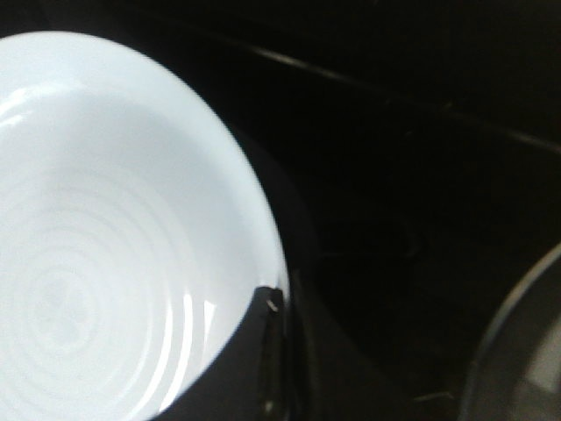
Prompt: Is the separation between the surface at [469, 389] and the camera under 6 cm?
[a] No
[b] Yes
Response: a

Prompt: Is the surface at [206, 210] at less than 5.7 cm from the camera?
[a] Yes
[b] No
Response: b

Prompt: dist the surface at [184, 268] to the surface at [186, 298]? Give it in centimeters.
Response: 1 cm

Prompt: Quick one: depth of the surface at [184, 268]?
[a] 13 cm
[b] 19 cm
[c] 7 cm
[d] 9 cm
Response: a

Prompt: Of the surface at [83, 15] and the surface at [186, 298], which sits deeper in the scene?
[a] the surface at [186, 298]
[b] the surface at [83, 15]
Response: b

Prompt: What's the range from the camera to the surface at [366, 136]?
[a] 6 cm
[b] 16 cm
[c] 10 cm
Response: b

